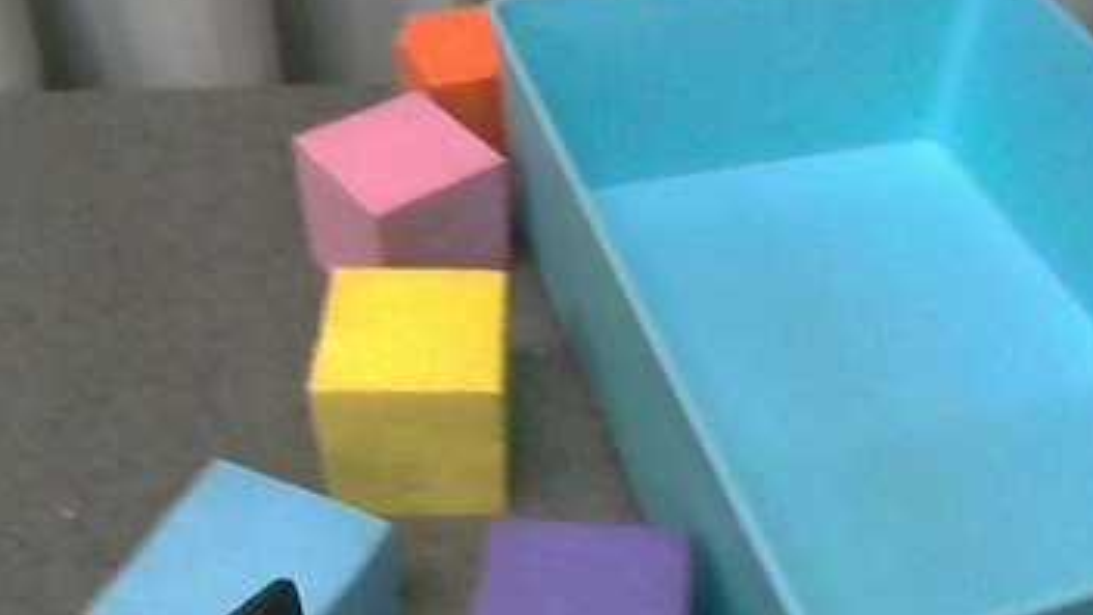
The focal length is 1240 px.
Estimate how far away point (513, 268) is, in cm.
52.4
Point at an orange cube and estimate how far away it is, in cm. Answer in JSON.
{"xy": [445, 51], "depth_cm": 54.0}
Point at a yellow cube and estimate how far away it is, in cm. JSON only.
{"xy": [411, 392], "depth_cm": 37.7}
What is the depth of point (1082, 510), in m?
0.45
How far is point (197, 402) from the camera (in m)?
0.45
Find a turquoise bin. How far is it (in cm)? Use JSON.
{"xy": [1016, 414], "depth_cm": 48.7}
